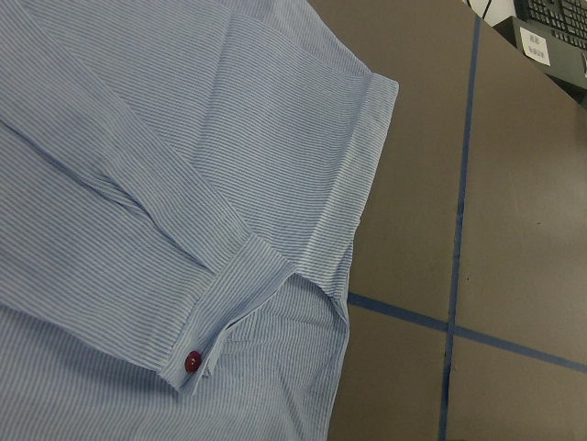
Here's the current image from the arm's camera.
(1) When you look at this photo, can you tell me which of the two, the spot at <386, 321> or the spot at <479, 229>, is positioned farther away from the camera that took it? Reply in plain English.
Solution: Of the pair the spot at <386, 321> and the spot at <479, 229>, the one farther out is the spot at <479, 229>.
